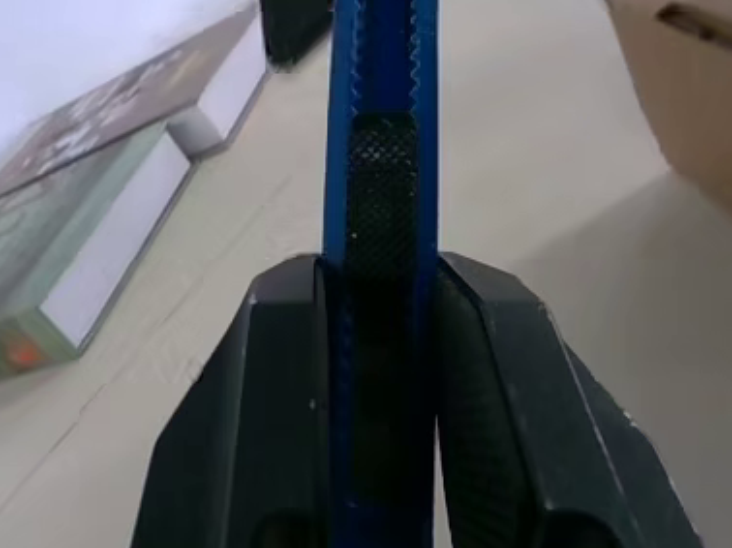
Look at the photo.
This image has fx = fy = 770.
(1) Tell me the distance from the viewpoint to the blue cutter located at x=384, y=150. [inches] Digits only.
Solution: 3.7
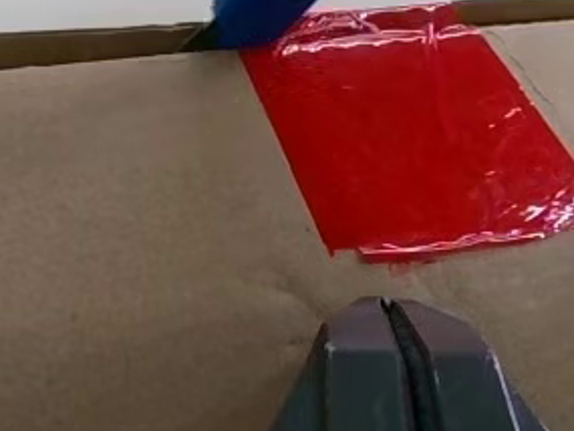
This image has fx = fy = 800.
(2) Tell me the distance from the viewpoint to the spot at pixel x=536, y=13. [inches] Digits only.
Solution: 6.1
